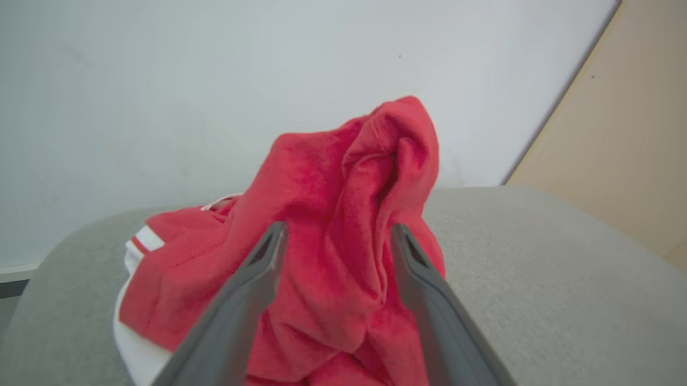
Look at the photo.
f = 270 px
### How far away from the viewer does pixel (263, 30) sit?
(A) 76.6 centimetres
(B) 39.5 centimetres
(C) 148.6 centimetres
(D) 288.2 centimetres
B

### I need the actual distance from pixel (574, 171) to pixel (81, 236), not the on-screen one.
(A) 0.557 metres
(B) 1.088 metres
B

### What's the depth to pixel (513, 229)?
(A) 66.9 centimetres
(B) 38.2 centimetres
B

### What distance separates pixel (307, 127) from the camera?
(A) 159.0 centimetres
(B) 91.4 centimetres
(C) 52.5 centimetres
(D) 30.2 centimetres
C

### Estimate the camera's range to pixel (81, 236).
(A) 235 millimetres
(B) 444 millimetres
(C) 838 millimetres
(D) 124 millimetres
A

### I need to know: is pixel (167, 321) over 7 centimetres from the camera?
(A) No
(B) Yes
B

